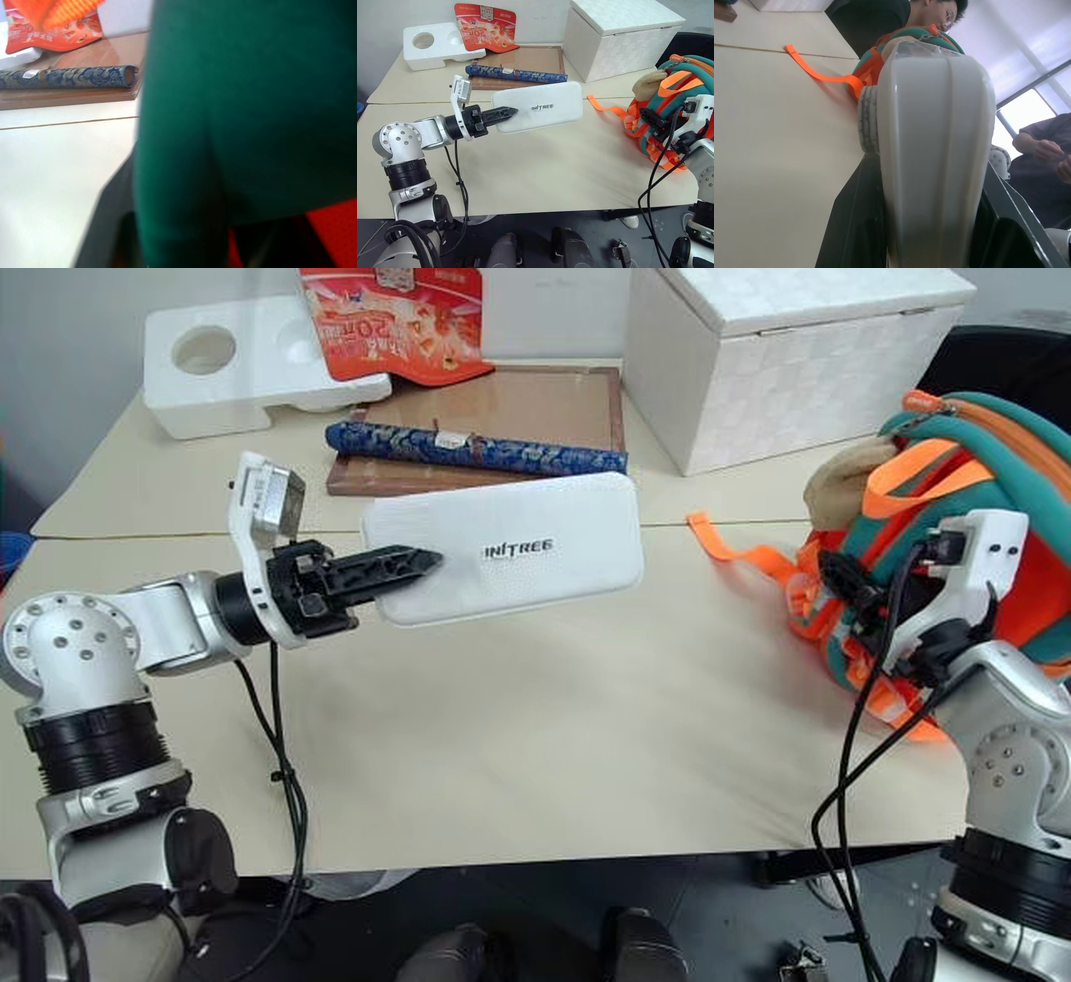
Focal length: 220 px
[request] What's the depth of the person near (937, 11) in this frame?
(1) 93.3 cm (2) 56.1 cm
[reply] (1)
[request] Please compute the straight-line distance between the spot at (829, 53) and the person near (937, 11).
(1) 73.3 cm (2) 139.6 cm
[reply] (1)
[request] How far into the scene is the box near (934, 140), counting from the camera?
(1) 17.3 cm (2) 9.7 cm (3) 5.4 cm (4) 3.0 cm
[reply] (3)
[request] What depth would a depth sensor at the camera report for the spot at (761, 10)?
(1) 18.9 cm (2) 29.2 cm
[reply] (2)
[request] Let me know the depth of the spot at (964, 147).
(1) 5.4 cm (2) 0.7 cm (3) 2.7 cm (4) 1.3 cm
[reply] (1)
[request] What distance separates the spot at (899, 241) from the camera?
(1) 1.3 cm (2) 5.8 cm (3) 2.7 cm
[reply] (2)
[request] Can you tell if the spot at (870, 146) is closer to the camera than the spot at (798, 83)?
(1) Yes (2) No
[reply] (1)
